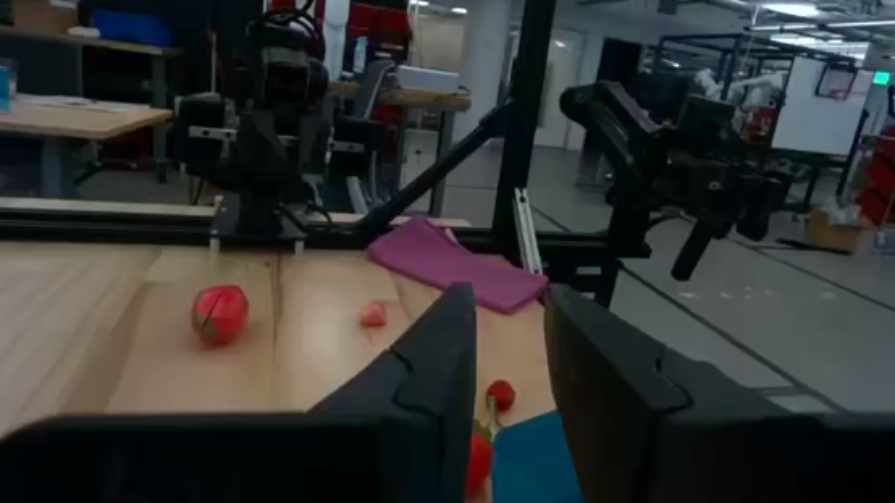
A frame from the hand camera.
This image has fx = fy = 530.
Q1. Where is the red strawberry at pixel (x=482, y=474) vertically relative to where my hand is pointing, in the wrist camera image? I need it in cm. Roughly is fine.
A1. 21 cm down.

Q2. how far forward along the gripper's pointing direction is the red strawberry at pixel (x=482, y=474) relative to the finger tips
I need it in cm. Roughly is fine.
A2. Around 16 cm.

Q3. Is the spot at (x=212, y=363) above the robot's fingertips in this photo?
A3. No.

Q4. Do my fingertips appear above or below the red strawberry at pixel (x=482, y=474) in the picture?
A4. Above.

